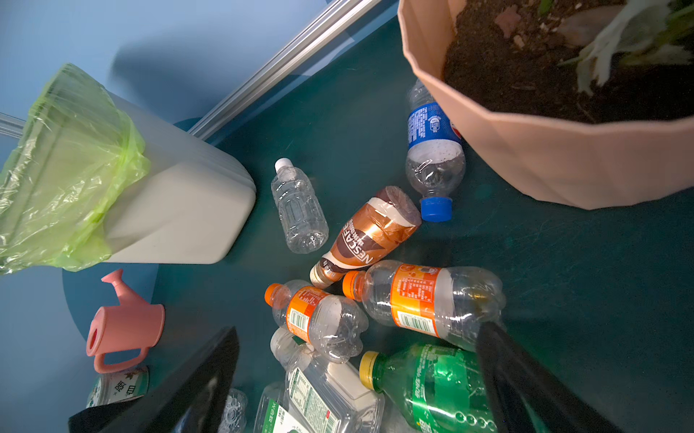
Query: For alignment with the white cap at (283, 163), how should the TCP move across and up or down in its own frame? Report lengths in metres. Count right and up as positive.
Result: [-0.107, -0.046]
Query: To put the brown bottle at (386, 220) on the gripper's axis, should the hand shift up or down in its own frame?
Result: down
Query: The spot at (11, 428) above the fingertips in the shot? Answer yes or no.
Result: no
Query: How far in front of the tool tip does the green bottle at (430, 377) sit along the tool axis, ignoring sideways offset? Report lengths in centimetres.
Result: 5.0
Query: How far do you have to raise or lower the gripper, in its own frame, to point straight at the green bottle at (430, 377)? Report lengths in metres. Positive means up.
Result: -0.117
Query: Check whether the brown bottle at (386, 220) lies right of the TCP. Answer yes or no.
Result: yes
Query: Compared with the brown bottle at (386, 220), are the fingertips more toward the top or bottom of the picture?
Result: bottom
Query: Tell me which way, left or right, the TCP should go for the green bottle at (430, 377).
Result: right
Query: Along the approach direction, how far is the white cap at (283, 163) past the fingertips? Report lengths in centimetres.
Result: 34.1
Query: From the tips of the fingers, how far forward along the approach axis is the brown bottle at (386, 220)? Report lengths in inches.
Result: 6.1
